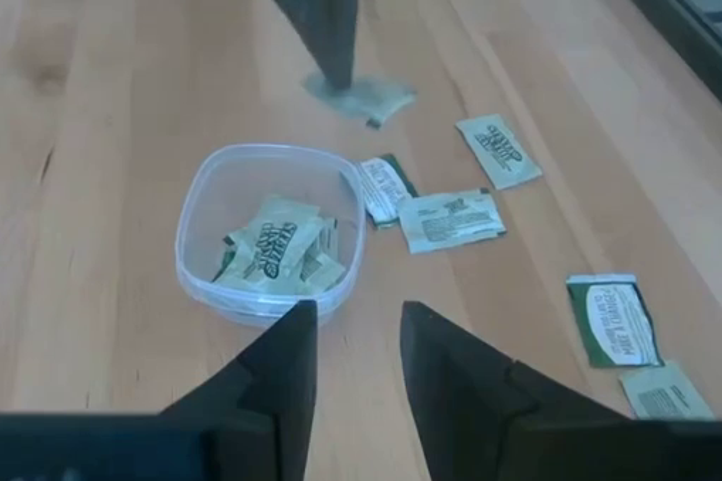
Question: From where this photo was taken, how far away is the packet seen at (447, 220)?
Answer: 274 mm

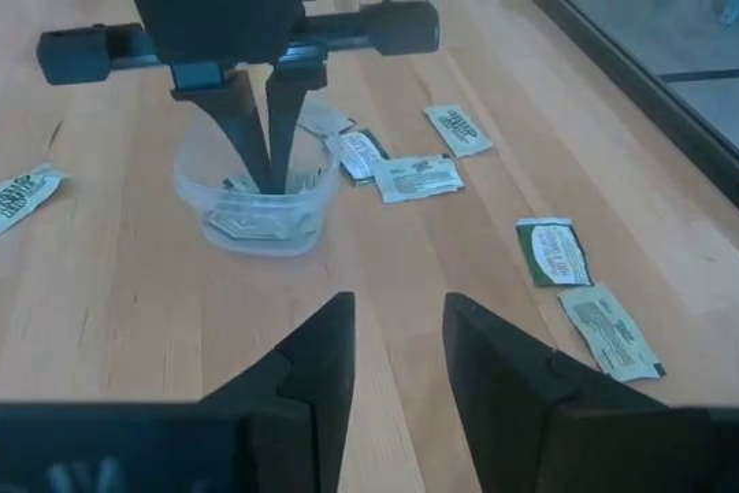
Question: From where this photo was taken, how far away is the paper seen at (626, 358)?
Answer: 238 mm

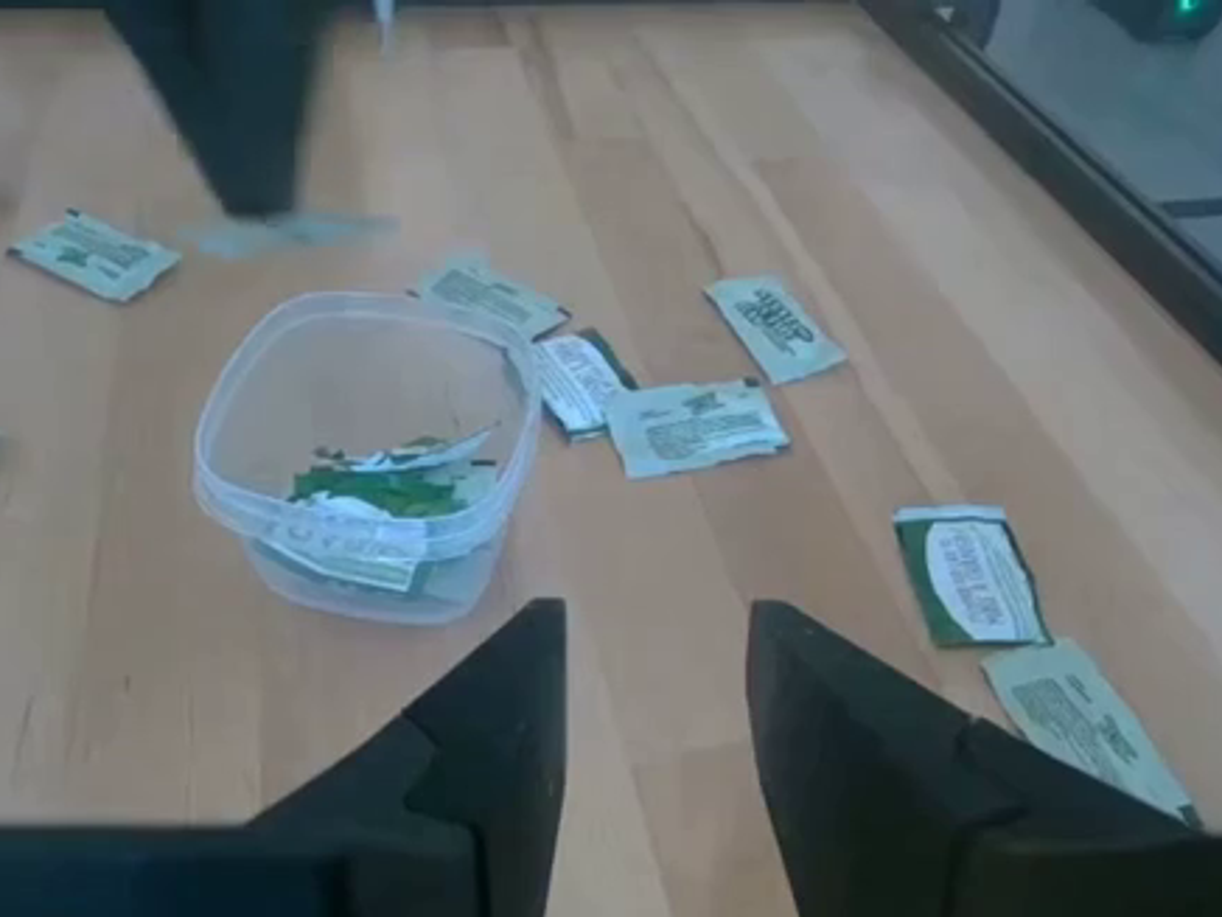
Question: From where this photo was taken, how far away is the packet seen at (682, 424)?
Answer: 316 mm

